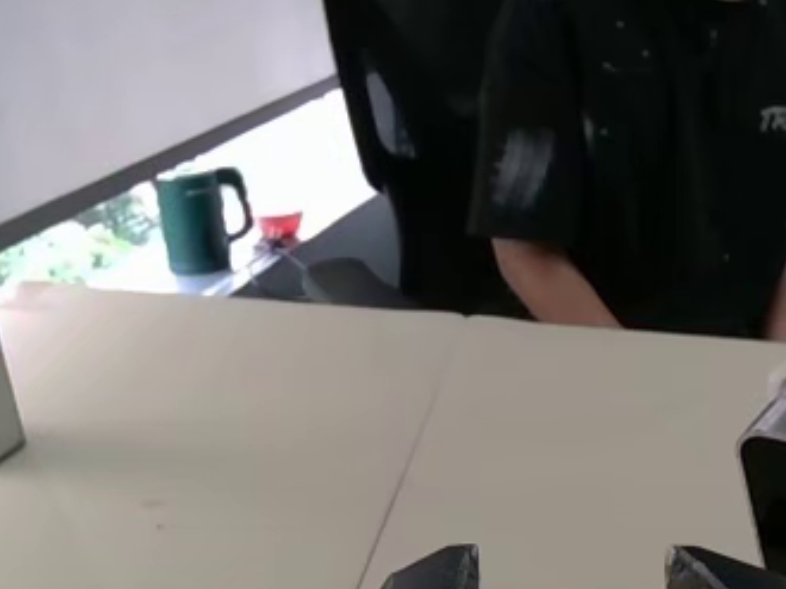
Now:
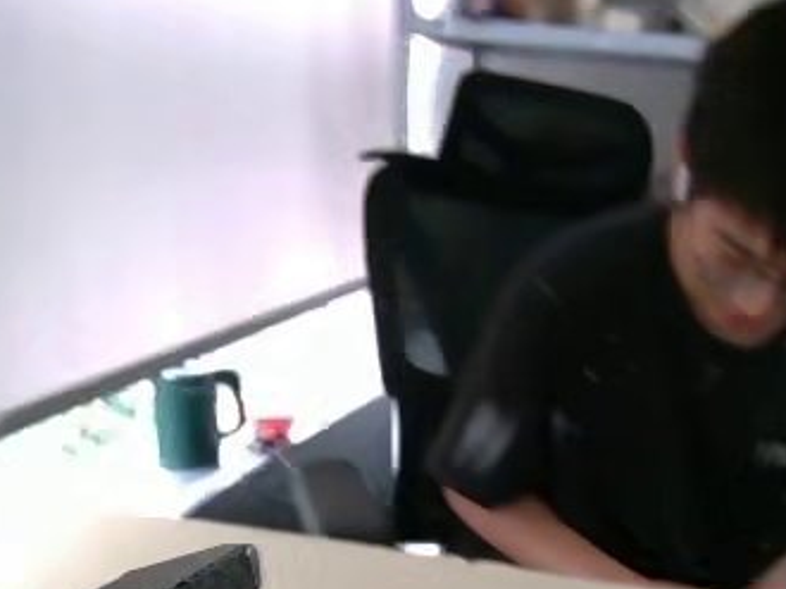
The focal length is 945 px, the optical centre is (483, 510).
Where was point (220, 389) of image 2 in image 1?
[223, 190]
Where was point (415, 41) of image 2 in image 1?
out of view
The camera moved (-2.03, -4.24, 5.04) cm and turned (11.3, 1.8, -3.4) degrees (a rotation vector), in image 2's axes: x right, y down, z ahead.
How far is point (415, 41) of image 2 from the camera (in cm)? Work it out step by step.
In image 1: out of view, so can't triangulate
Depth ~ 144.0 cm
